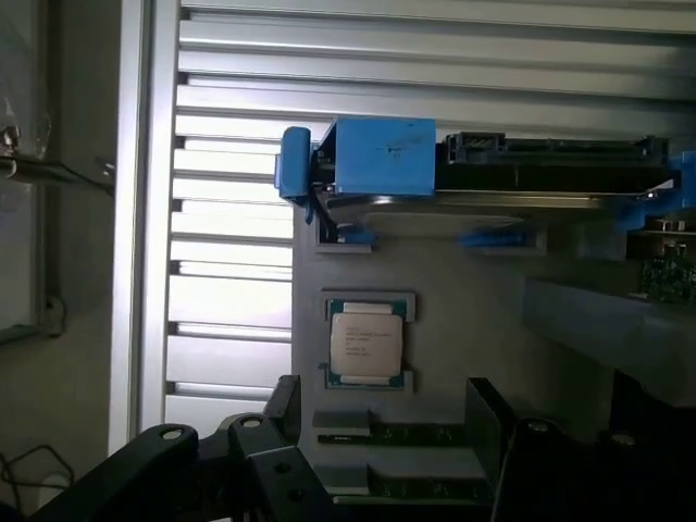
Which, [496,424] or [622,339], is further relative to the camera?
[622,339]

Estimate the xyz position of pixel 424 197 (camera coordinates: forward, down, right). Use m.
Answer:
(0.113, -0.018, 0.020)

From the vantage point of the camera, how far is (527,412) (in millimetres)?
266

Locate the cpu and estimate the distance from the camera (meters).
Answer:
[368,343], 0.255 meters

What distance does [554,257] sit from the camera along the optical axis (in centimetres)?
26.2

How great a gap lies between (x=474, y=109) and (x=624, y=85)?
0.09 meters

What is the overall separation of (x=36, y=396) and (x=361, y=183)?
1.36 meters

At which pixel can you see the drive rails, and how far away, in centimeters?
(382, 158), 11.1 centimeters

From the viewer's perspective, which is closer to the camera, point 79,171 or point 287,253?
point 287,253

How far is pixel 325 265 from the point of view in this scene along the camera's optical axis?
266mm

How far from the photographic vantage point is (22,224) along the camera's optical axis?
98.8cm

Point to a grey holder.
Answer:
[409,306]

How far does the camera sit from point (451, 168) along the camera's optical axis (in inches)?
4.55

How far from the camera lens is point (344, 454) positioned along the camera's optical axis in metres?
0.27

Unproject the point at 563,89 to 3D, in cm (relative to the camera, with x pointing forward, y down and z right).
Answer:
(26.5, -11.0, 13.6)

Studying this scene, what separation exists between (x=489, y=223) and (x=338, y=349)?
121 mm

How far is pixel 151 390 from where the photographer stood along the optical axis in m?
0.28

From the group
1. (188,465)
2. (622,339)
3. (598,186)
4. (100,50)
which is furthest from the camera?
(100,50)

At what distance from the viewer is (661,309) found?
141 millimetres

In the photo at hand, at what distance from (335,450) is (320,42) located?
24.8 centimetres
